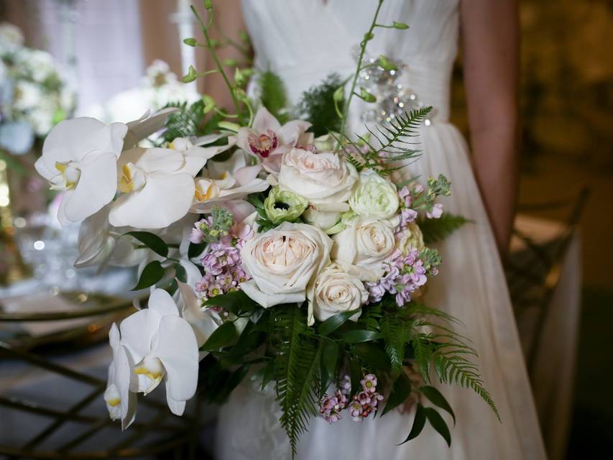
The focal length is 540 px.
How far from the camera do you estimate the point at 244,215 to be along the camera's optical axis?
2.50ft

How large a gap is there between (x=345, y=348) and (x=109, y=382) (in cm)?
32

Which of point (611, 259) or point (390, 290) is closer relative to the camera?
point (390, 290)

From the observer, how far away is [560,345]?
2129mm

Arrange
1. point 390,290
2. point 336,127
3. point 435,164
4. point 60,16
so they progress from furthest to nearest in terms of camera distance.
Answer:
point 60,16, point 435,164, point 336,127, point 390,290

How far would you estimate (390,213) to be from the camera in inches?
27.6

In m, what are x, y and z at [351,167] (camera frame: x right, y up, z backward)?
(0.06, 0.09, -0.74)

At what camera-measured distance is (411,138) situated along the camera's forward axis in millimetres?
1130

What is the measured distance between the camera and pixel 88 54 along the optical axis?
351 centimetres

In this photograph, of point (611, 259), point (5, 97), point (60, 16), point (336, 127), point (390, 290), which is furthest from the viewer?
point (611, 259)

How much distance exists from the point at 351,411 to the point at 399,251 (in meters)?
0.22

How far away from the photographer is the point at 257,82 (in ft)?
3.39

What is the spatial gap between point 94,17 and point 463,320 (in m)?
3.33

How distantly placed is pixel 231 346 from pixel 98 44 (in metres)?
3.35

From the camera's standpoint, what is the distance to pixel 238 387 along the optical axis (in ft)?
3.21

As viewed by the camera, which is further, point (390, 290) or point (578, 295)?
point (578, 295)

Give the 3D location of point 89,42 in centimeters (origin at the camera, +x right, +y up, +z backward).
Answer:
(-140, 122, -350)

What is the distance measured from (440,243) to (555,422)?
4.61 ft

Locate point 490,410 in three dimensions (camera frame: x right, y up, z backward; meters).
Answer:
(0.35, -0.34, -1.03)

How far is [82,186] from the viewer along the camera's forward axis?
66 cm

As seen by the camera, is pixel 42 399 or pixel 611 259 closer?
pixel 42 399

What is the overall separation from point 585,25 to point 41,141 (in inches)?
339

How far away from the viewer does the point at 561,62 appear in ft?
28.5
